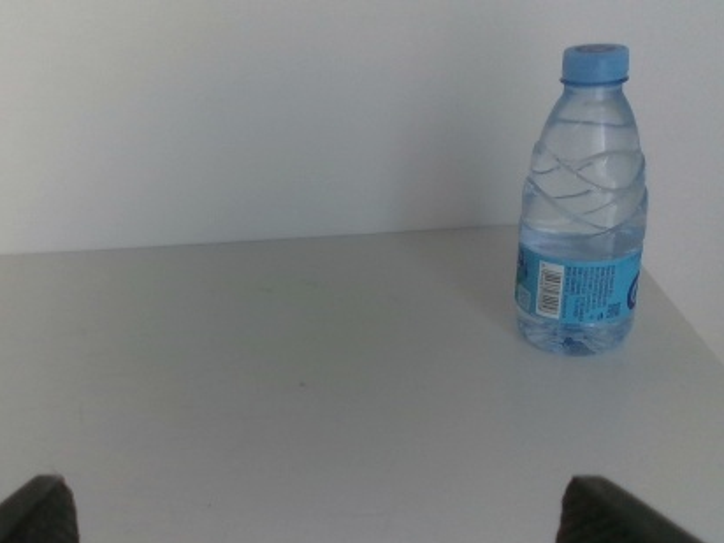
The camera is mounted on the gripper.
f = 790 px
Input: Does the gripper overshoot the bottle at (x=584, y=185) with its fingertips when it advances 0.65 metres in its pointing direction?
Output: yep
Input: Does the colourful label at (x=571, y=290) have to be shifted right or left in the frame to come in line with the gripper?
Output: left
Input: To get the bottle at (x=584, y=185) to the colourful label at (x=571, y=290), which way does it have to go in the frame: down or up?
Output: down
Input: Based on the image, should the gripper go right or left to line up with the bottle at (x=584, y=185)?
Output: right
